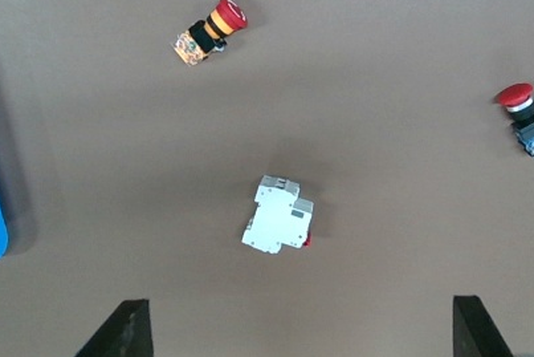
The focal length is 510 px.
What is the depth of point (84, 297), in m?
0.639
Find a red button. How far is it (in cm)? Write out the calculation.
Pixel: (520, 92)
Opposite edges: (497, 101), (533, 89)
Apparent size = √((533 - 497)² + (101 - 89)²) = 38 px
Actual size ≈ 3.9 cm
Distance = focal length × actual size / apparent size = 510 × 3.9 / 38 = 52.3 cm
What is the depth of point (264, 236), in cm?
57.5
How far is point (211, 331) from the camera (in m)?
0.645
